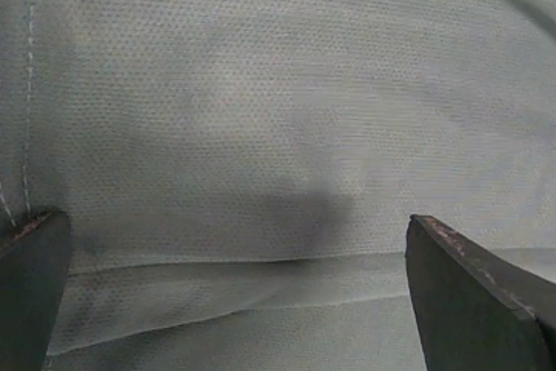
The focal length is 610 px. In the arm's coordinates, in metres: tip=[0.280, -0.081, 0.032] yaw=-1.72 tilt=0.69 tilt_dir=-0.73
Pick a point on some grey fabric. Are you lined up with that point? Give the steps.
Grey fabric: at (242, 45)
Spot straight below the gripper: (216, 208)
Error right in the image ≈ 0.009 m
Error up in the image ≈ 0.043 m
Image right, in the arm's axes = (cos(yaw), sin(yaw)) = (cos(-1.72), sin(-1.72)) = (-0.149, -0.989)
Image up, in the arm's axes = (-sin(yaw), cos(yaw)) = (0.989, -0.149)
Move = error right × image right + error up × image up = 0.009 × (-0.149, -0.989) + 0.043 × (0.989, -0.149) = (0.041, -0.015) m
Target = tip + move = (0.280, -0.081) + (0.041, -0.015) = (0.321, -0.096) m
Length of the move = √(0.041² + (-0.015)²) = 0.044 m
Lined up (within 0.02 m)? 0.044 ≥ 0.02, so no
